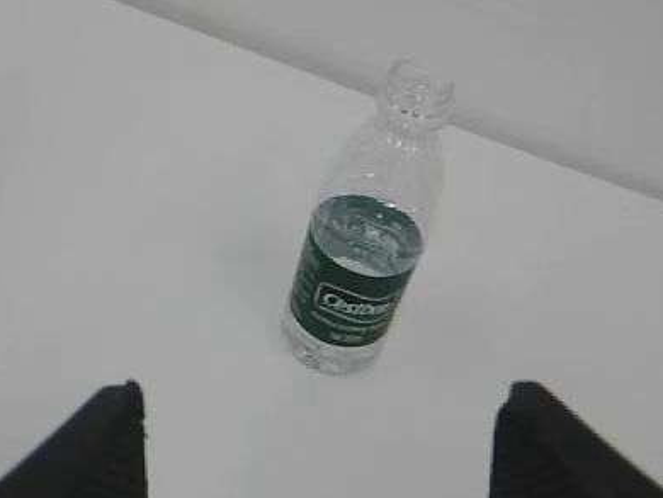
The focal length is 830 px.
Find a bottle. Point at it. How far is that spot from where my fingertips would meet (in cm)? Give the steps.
Where the fingertips would meet: pixel (315, 414), depth ~ 12.1 cm
Bottle: pixel (366, 235), depth ~ 38.7 cm
Forward = object depth - fingertip depth = 38.7 - 12.1 = 26.6 cm
Right of the fingertips ~ 2.1 cm
Down from the fingertips ~ -2.7 cm
Distance = sqrt(forward**2 + right**2 + down**2) = sqrt(26.6**2 + 2.1**2 + (-2.7)**2) = 26.8 cm
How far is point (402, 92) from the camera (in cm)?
35.7
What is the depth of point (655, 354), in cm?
51.5
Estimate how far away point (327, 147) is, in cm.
60.6
